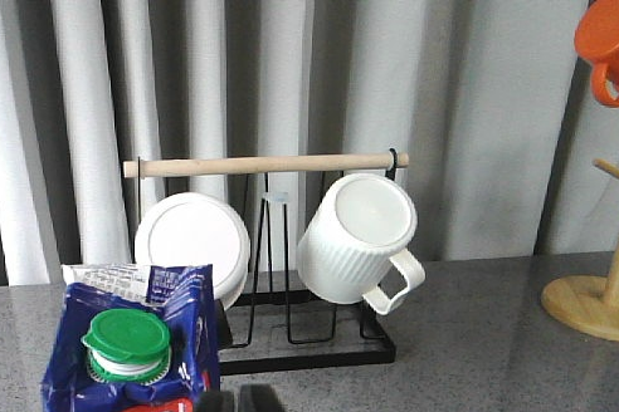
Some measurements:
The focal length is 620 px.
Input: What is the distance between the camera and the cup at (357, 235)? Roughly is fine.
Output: 48 centimeters.
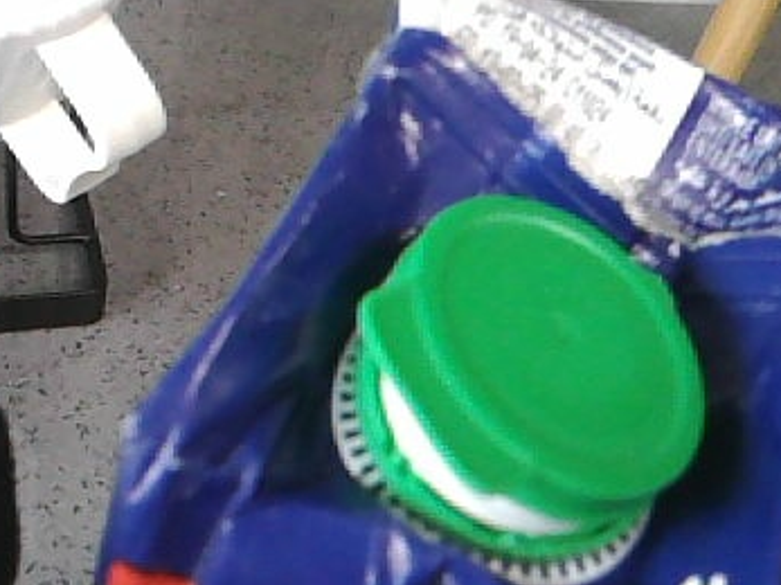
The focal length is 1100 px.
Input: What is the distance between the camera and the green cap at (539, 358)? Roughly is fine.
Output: 9 centimeters.
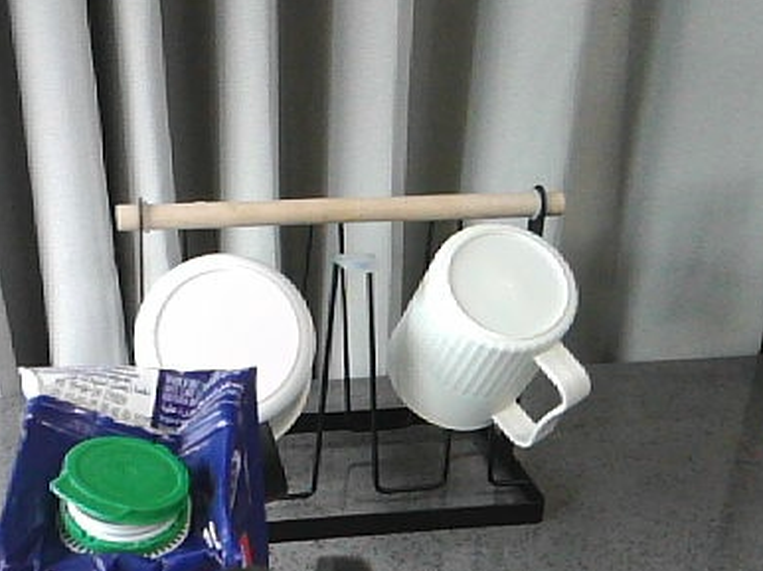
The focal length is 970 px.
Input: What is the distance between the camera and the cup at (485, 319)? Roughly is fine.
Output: 48 centimeters.
